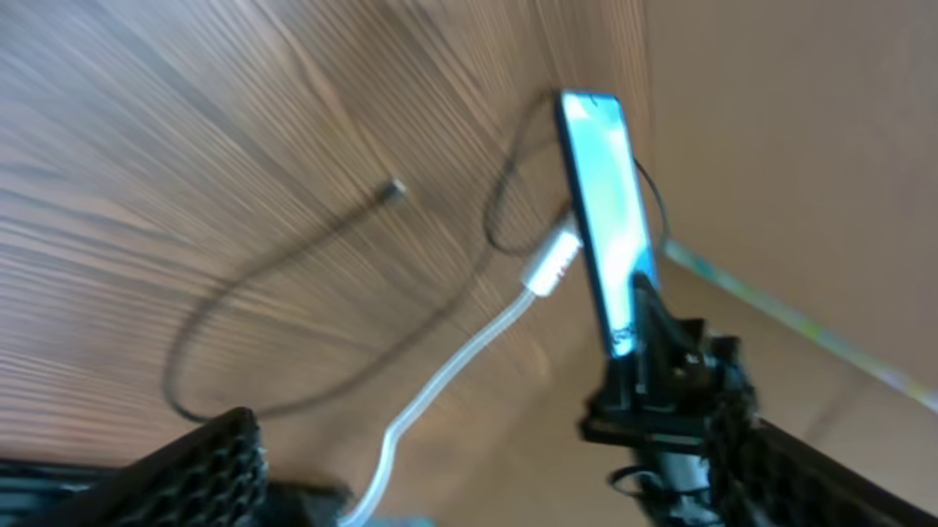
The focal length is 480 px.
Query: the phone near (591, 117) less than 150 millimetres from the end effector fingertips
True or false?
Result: false
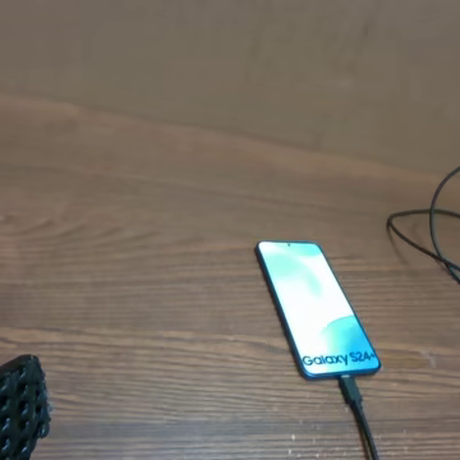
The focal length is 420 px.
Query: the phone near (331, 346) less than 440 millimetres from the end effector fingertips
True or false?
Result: true
